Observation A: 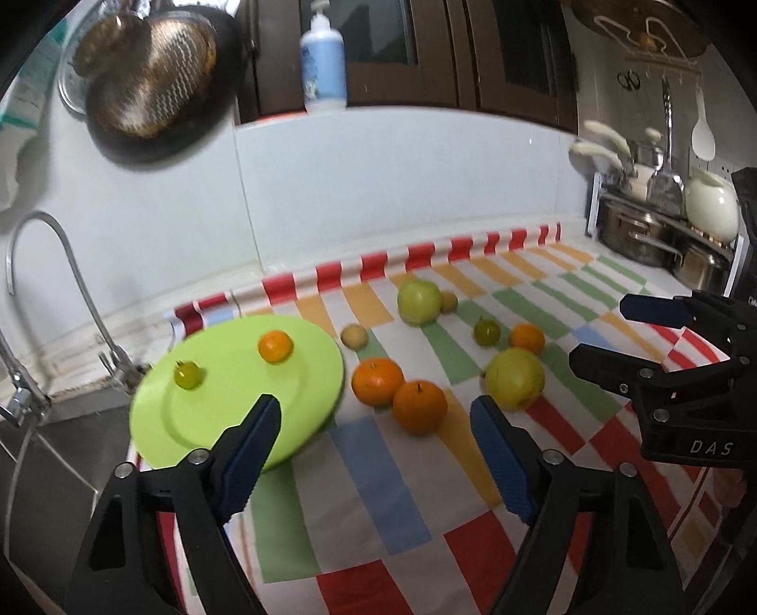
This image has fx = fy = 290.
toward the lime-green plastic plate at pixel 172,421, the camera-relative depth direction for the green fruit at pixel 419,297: closer
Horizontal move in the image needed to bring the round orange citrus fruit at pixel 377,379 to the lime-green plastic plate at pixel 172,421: left.
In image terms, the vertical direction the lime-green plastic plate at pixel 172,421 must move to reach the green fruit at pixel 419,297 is up.
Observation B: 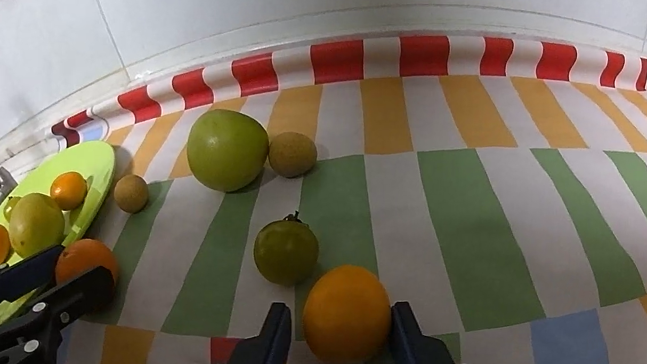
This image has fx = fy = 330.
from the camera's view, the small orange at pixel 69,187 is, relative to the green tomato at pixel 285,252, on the left.
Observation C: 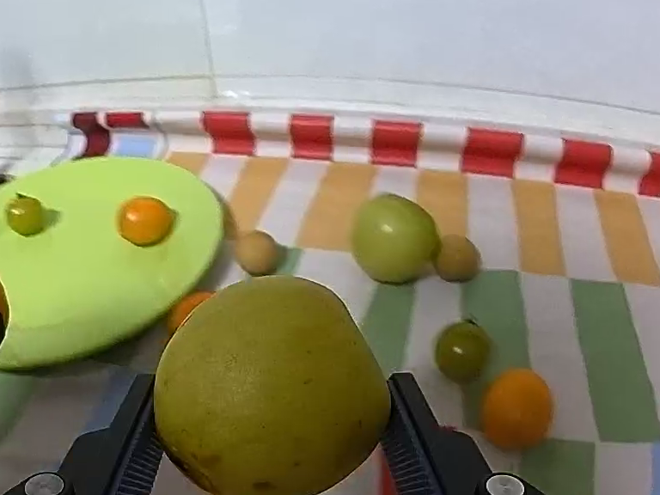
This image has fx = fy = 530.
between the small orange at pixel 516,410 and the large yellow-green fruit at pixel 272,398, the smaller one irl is the small orange.
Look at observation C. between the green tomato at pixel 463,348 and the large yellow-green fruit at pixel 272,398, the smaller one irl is the green tomato.
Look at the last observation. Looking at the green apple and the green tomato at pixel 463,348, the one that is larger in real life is the green apple.
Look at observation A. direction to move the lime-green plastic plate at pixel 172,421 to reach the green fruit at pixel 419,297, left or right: right
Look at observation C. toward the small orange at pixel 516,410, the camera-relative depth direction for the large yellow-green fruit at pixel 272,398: farther
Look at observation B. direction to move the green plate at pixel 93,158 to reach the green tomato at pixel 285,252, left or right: right
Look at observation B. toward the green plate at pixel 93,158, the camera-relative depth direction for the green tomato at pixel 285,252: farther
